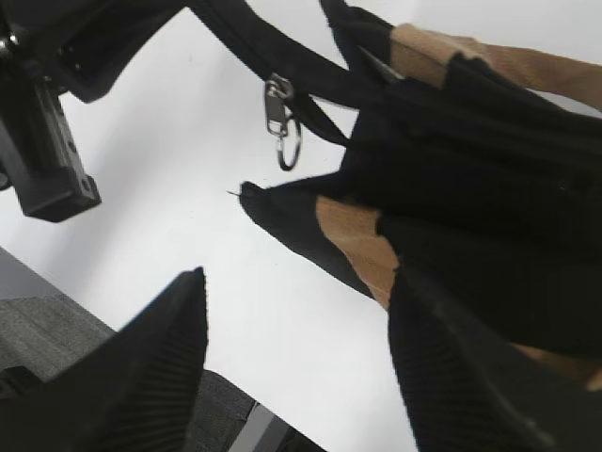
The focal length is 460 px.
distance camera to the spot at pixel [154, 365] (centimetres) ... 8.2
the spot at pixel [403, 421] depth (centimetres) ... 34.5
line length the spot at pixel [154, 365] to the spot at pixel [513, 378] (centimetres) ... 5.9
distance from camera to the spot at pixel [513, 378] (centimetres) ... 7.2
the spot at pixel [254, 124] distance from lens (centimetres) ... 40.0
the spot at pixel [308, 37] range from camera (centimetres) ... 38.9
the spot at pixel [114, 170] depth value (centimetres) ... 44.5
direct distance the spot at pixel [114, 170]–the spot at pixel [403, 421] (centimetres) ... 33.6
